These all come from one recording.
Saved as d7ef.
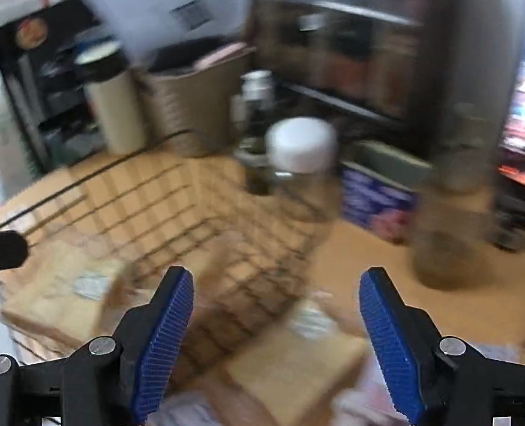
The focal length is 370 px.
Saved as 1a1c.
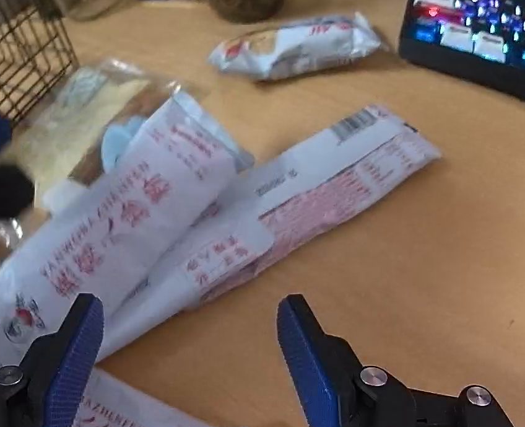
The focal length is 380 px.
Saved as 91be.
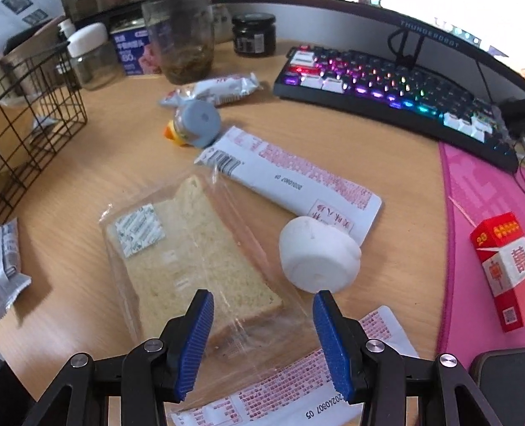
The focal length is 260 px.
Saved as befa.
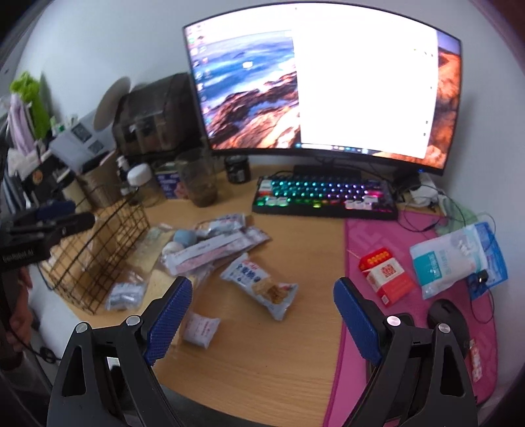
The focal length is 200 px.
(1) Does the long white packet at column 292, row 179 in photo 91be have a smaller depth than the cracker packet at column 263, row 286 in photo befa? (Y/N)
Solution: Y
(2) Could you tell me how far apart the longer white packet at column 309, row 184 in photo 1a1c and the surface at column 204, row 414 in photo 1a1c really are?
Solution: 114 mm
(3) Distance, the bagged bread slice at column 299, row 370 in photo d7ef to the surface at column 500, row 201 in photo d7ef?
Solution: 287 mm
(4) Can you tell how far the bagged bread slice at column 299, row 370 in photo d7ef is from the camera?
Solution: 294 mm
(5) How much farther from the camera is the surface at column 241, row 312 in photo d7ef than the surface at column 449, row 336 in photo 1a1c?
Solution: 216 mm
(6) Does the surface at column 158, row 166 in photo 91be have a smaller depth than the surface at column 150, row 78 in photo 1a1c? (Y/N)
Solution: Y
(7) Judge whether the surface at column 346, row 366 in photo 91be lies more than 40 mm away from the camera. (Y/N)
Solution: Y
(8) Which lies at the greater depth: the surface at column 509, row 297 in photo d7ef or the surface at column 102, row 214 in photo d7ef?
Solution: the surface at column 102, row 214 in photo d7ef
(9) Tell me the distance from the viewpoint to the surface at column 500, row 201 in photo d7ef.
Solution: 360 mm
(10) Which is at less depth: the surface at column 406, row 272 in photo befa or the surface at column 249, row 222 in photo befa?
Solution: the surface at column 406, row 272 in photo befa
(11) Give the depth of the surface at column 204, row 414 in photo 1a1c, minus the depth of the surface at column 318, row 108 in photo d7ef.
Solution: -315 mm
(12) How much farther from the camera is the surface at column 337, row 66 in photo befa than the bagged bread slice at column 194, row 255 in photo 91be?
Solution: 105 mm
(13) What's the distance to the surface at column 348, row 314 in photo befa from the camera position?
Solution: 90 mm
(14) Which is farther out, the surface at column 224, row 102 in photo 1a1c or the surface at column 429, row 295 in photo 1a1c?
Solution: the surface at column 224, row 102 in photo 1a1c
